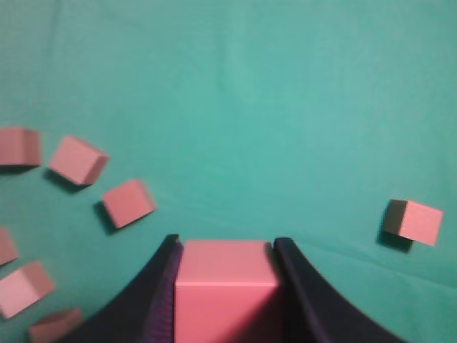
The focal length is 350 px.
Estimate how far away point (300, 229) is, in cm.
32.0
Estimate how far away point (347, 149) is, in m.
0.324
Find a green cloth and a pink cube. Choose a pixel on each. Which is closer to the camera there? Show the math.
Green cloth: pixel (268, 119), depth ≈ 32.4 cm
Pink cube: pixel (76, 161), depth ≈ 28.7 cm
Comparison: 28.7 < 32.4
Closer: pink cube
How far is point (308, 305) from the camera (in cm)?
7.8
